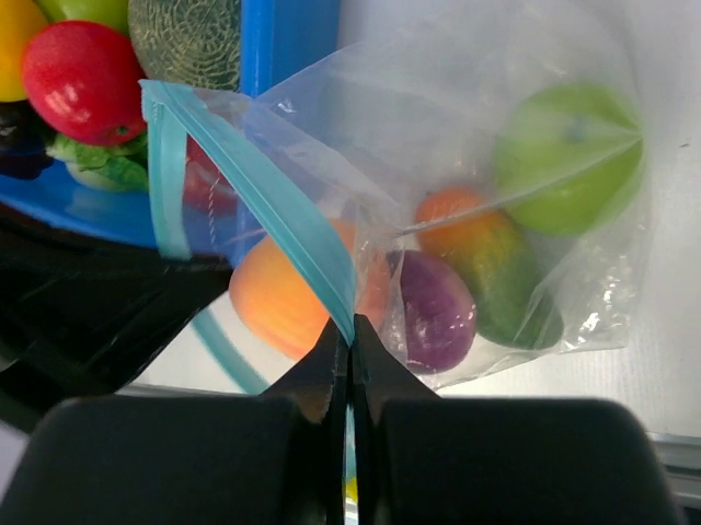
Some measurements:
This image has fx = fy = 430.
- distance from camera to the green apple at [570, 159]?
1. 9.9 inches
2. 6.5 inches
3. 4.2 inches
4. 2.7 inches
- 1. 9.9 inches
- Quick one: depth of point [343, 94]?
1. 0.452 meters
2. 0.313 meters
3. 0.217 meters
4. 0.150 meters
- 2. 0.313 meters
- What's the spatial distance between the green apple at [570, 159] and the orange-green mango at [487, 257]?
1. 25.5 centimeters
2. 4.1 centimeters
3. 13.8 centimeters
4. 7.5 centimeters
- 4. 7.5 centimeters
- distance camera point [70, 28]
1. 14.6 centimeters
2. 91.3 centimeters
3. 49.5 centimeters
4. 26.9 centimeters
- 4. 26.9 centimeters
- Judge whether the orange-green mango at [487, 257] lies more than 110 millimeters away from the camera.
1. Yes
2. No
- 1. Yes
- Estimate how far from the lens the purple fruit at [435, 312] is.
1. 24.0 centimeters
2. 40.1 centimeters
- 1. 24.0 centimeters
